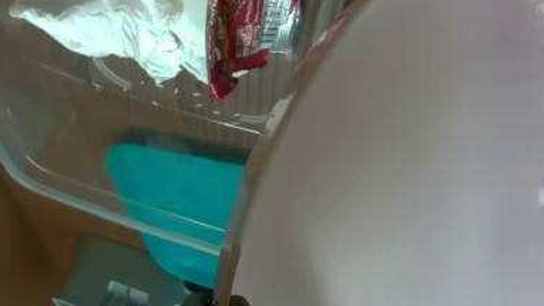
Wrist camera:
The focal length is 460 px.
> Compute the norm of the vector from the surface at (222, 128) to the teal serving tray at pixel (177, 187).
roughly 0.118 m
> The surface at (222, 128) or the teal serving tray at pixel (177, 187), farther from camera?
the teal serving tray at pixel (177, 187)
> The surface at (81, 77) to the surface at (222, 182), how far?
roughly 0.153 m
